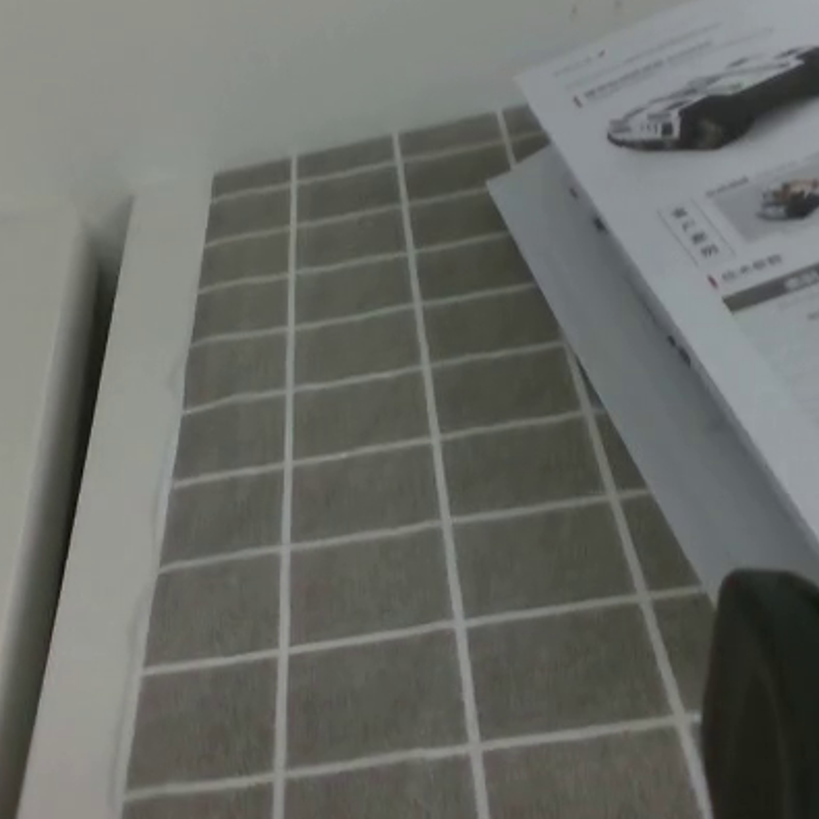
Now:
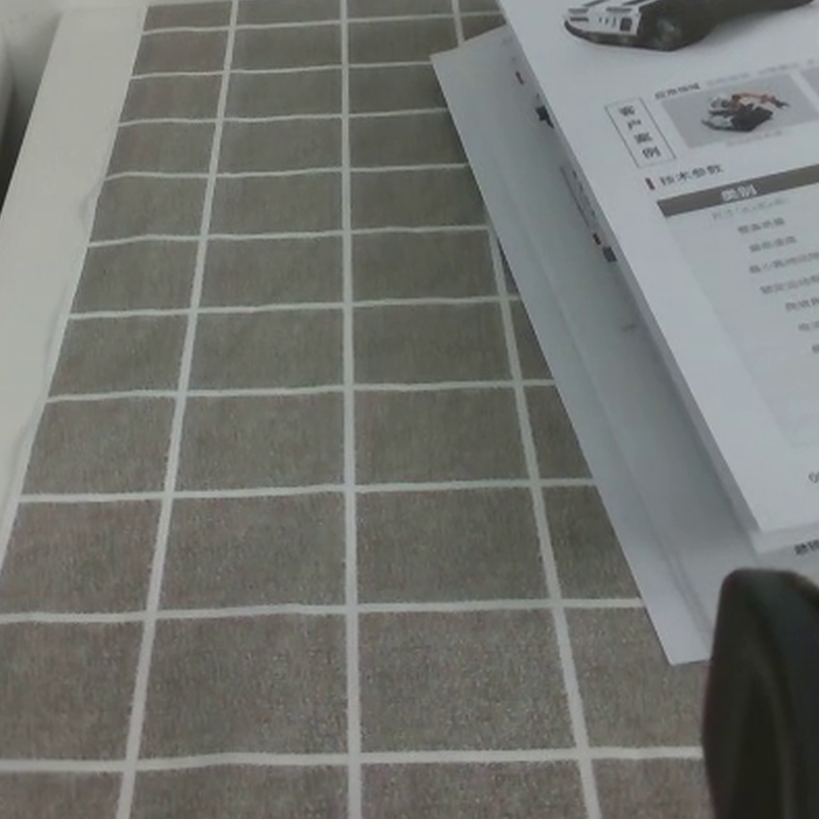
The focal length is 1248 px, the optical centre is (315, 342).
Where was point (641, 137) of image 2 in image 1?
[698, 237]
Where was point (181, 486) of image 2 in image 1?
[295, 641]
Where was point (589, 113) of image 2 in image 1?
[643, 221]
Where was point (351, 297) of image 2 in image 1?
[438, 430]
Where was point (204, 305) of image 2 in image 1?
[297, 457]
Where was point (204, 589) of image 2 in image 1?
[328, 744]
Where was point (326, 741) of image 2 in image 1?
out of view
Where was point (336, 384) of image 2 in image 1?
[434, 519]
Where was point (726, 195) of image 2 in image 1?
[790, 284]
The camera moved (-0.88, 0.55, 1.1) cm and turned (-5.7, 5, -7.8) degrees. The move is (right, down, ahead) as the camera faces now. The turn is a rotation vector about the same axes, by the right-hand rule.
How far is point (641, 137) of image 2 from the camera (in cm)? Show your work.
Same point in image 1: (698, 237)
Lens distortion: small
With the camera's turn undone = (698, 237) rotated by (5.7, -5, 7.8) degrees = (604, 160)
Disparity in x = 604 − 641 = -37 px
Pixels from centre = 604 − 315 = 289 px
Depth = (focal length × move right − pixels from centre × move ahead) ÷ disparity = (1248 × (-0.88) − 289 × 1.1) ÷ (-37) = (-1098.24 − 317.9) ÷ (-37) = -1416.14 ÷ (-37) = 38.3 cm
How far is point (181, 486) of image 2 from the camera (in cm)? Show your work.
Same point in image 1: (295, 641)
Lens distortion: small
With the camera's turn undone = (295, 641) rotated by (5.7, -5, 7.8) degrees = (156, 501)
Disparity in x = 156 − 181 = -25 px
Pixels from centre = 156 − 315 = -159 px
Depth = (focal length × move right − pixels from centre × move ahead) ÷ disparity = (1248 × (-0.88) − (-159) × 1.1) ÷ (-25) = (-1098.24 − (-174.9)) ÷ (-25) = -923.34 ÷ (-25) = 36.9 cm
